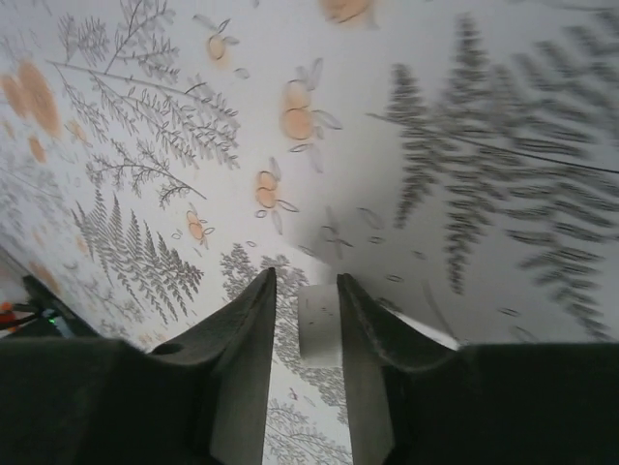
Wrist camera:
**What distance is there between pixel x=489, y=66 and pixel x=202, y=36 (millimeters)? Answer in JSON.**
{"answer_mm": 102}

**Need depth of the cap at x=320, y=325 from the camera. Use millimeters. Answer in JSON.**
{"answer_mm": 140}

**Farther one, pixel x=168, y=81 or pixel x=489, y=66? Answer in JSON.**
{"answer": "pixel x=168, y=81"}

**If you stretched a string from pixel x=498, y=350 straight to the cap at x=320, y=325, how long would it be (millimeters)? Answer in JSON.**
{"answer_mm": 109}

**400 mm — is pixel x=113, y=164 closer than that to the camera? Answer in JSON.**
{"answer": true}

